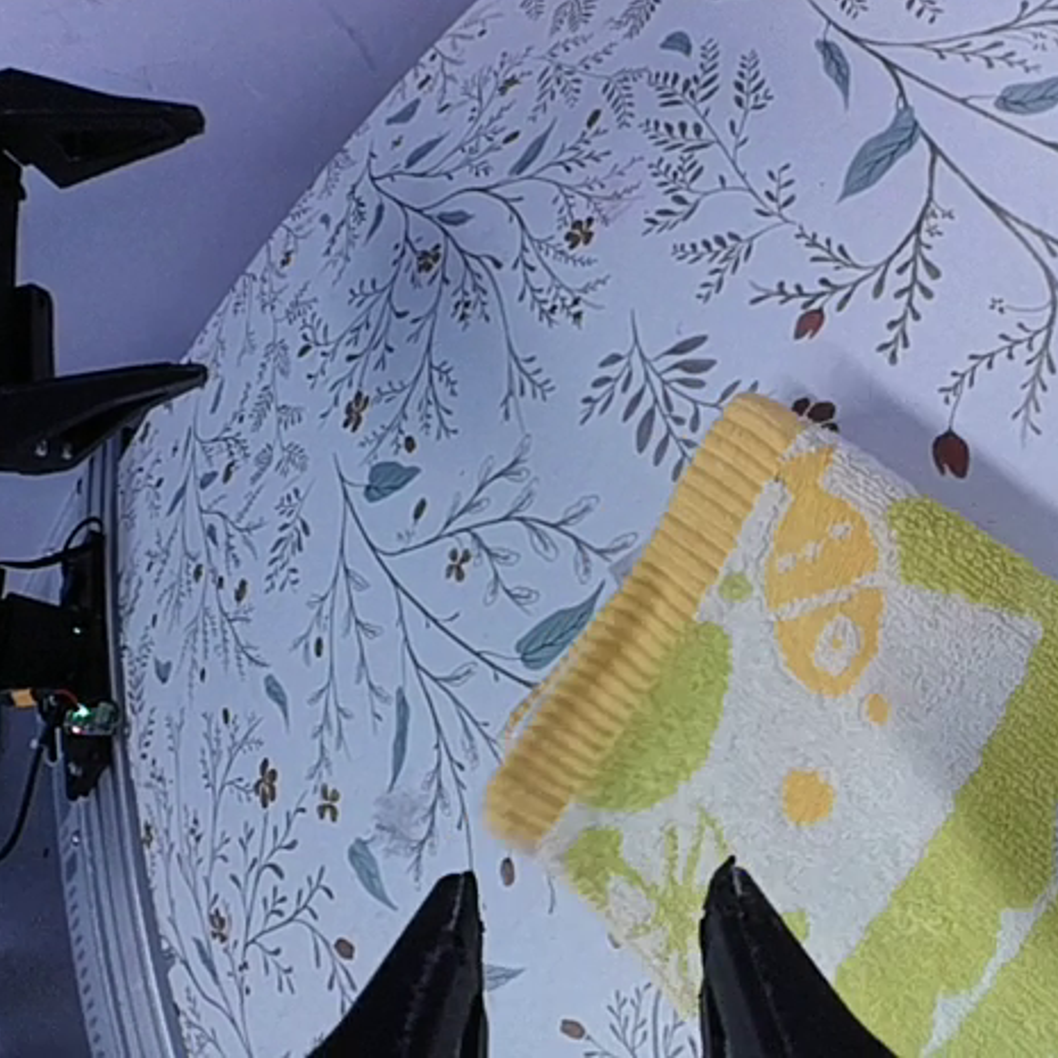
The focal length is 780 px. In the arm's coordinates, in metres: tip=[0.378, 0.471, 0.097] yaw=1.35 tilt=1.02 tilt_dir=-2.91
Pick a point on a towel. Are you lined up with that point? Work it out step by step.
Towel: pixel (1011, 829)
Where the gripper would land if lowered vertically: (788, 872)
Error right in the picture ≈ 0.046 m
Error up in the picture ≈ 0.003 m
Picture right, in the arm's axes = (cos(yaw), sin(yaw)) = (cos(1.35), sin(1.35)) = (0.219, 0.976)
Picture up, in the arm's axes = (-sin(yaw), cos(yaw)) = (-0.976, 0.219)
Move = error right × picture right + error up × picture up = 0.046 × (0.219, 0.976) + 0.003 × (-0.976, 0.219) = (0.007, 0.046) m
New position = tip + move = (0.378, 0.471) + (0.007, 0.046) = (0.385, 0.517) m
Length of the move = √(0.007² + 0.046²) = 0.047 m
Lined up (within 0.02 m)? 0.047 ≥ 0.02, so no
